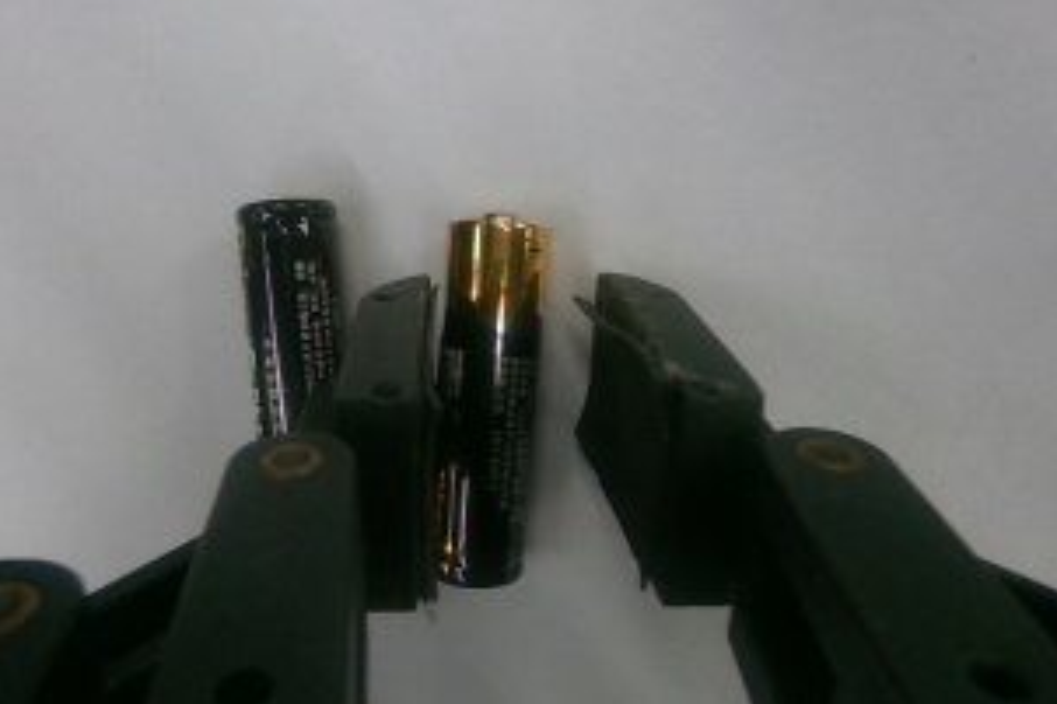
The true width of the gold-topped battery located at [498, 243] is 1.2 centimeters.
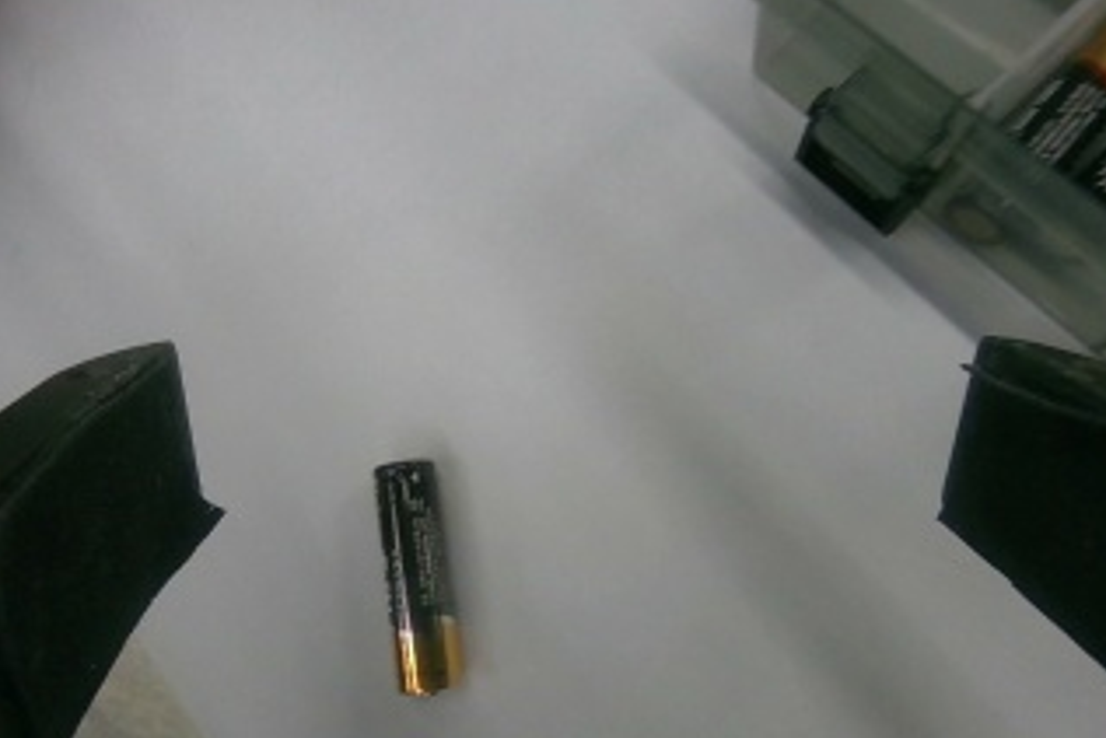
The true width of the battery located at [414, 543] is 1.2 centimeters.
